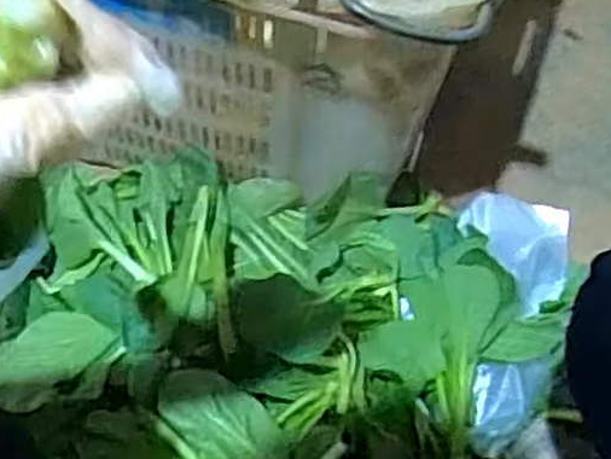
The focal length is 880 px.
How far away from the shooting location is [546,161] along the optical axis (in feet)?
2.996

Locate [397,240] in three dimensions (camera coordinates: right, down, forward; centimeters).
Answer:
(8.2, 1.0, 78.2)

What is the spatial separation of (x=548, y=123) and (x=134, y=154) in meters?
0.441

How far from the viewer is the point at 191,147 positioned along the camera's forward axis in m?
0.748

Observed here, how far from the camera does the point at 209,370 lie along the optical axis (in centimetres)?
64.7

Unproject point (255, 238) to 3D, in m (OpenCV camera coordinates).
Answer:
(-0.043, 0.008, 0.742)

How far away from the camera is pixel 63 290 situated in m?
0.746

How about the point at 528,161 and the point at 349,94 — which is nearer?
the point at 349,94

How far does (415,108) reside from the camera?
66.8 centimetres

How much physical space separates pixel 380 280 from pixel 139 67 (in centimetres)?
49.9

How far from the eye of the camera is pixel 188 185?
77.3 cm

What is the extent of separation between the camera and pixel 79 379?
66.3 cm

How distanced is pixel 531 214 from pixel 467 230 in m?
0.108

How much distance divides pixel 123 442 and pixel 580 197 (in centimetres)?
51.9

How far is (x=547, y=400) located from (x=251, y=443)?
0.877ft

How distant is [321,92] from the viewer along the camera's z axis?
0.642 m

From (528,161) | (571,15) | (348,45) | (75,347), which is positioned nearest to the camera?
(348,45)

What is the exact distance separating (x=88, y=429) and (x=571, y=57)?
67.6 cm

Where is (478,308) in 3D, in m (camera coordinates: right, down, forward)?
(0.142, 0.065, 0.729)

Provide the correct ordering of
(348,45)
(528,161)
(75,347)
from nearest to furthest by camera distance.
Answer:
1. (348,45)
2. (75,347)
3. (528,161)

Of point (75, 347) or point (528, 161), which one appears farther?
point (528, 161)

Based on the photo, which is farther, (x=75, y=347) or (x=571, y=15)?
(x=571, y=15)

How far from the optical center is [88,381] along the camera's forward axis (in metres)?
0.664
